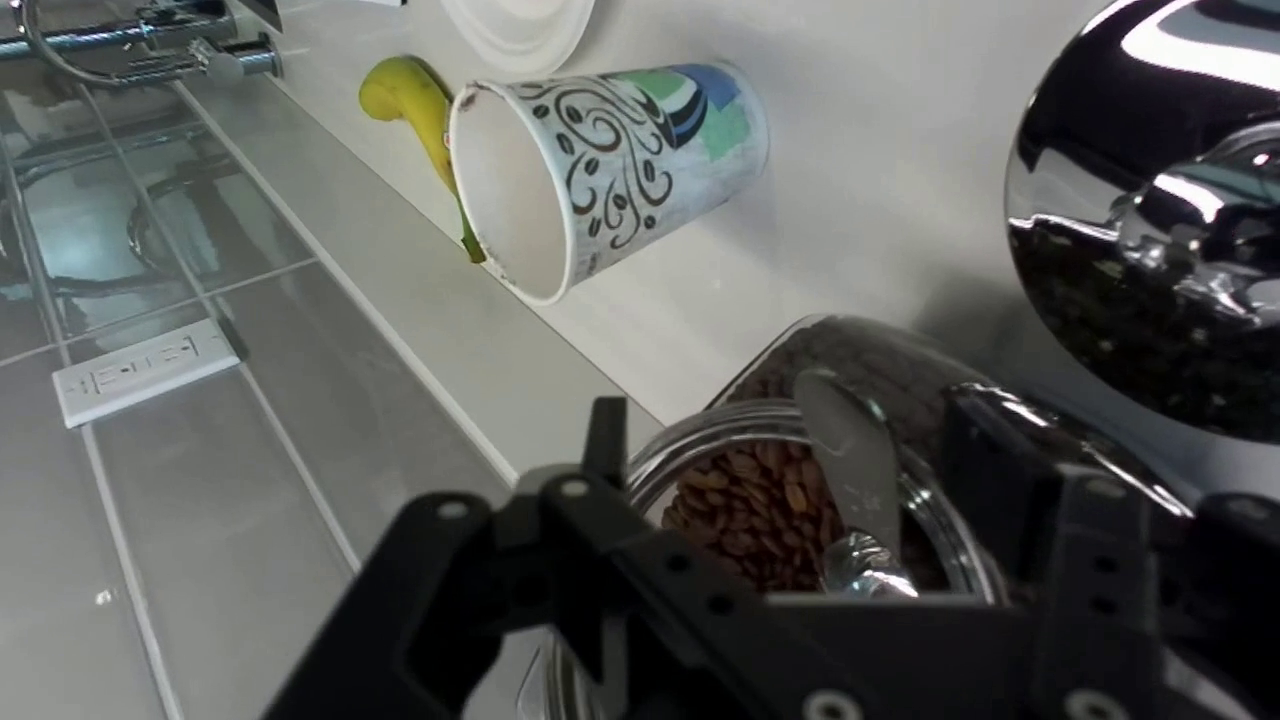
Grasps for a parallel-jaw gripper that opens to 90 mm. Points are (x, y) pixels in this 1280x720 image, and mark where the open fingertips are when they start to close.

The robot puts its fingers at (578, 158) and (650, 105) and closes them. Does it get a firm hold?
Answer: Yes

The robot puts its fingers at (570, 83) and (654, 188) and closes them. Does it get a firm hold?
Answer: No

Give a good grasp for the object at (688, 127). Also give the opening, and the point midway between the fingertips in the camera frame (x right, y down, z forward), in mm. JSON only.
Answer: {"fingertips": [[550, 40], [646, 270]], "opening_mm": 90, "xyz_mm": [-17, -76, 271]}

